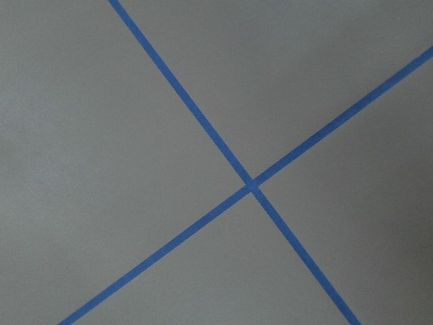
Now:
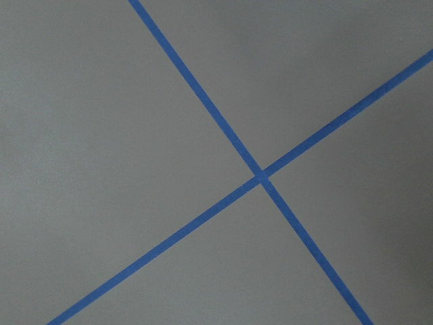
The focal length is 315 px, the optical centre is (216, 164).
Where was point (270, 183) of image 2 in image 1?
[260, 191]
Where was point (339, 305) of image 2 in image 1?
[330, 308]
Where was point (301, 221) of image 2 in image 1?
[291, 228]
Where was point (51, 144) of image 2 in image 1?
[52, 158]
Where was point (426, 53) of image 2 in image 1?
[408, 64]
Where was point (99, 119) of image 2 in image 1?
[97, 133]
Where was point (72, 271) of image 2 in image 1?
[74, 279]
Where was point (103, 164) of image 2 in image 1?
[101, 175]
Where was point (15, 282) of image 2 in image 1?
[20, 289]
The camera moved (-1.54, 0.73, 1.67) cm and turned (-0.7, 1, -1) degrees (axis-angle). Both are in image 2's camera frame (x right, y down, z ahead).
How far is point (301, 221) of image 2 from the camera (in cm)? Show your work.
In image 1: (291, 228)
Lens distortion: small
Without the rotation = (291, 228) rotated by (0.7, -1, 1) degrees = (284, 225)
Parallax in x = 284 - 301 = -17 px
Pixels from centre = 284 - 216 = 68 px
Depth = (focal length * move right - pixels from centre * move ahead) / parallax = (315 * (-1.54) - 68 * 1.67) / (-17) = (-485.1 - 113.56) / (-17) = -598.66 / (-17) = 35.2 cm
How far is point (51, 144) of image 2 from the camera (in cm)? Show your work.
In image 1: (52, 158)
Lens distortion: small
Without the rotation = (52, 158) rotated by (0.7, -1, 1) degrees = (45, 151)
Parallax in y = 151 - 144 = 7 px, too small to triangulate
Depth ~ 38.0 cm
